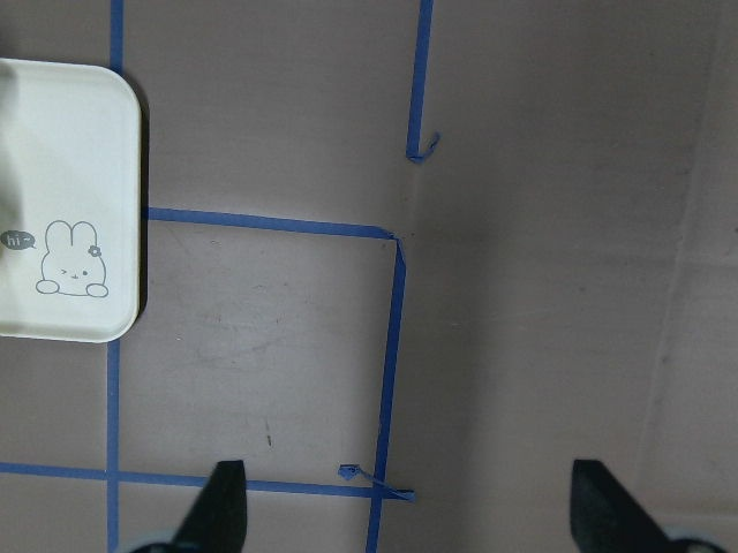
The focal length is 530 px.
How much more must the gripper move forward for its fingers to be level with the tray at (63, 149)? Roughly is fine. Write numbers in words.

eleven inches

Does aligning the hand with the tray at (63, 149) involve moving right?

no

